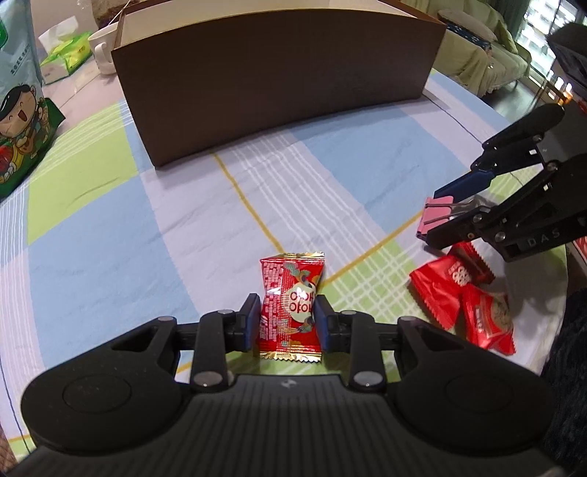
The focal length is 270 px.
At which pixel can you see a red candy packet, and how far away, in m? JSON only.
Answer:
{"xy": [292, 294], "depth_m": 0.151}

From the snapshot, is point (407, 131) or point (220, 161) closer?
point (220, 161)

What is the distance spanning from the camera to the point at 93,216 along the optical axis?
0.20 metres

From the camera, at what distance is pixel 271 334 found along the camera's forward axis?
147 mm

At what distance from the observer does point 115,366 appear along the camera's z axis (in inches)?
2.21

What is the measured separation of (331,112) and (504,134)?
175 millimetres

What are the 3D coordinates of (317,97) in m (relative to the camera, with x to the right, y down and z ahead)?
(0.029, -0.133, 0.242)

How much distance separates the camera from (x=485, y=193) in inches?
8.96

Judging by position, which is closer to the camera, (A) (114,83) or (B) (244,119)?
(B) (244,119)

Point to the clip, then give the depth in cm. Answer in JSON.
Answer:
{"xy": [437, 209], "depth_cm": 19.2}

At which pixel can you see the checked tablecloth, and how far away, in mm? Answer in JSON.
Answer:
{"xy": [110, 239], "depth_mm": 186}

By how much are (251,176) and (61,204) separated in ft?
0.64

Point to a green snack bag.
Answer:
[18,121]

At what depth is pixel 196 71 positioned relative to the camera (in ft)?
0.54

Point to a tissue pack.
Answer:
[66,55]

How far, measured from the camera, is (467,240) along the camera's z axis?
0.16m

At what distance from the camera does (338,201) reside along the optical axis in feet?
0.69

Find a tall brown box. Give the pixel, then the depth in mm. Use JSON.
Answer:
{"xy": [275, 81], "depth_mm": 206}

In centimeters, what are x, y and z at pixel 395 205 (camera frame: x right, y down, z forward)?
(8.7, -2.3, 21.1)

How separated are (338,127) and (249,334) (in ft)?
0.72

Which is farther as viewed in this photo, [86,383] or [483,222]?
[483,222]

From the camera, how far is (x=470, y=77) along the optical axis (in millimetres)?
1289

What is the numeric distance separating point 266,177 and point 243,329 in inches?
5.64
